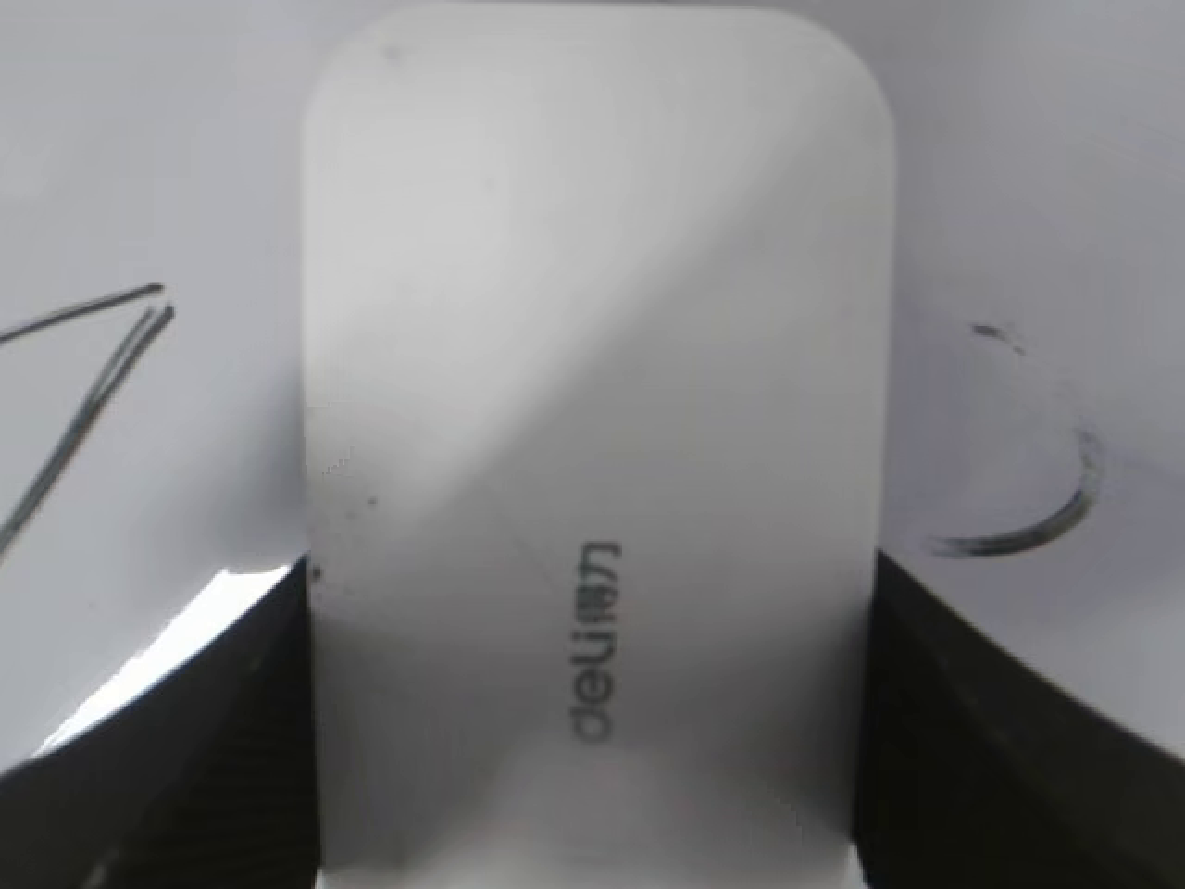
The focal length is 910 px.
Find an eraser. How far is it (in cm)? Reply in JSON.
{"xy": [589, 369], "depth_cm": 9.6}
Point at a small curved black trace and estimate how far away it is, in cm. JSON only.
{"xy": [1035, 536], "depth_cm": 14.4}
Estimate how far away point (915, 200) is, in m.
0.134
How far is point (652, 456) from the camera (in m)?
0.096
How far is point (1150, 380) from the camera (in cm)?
14.1
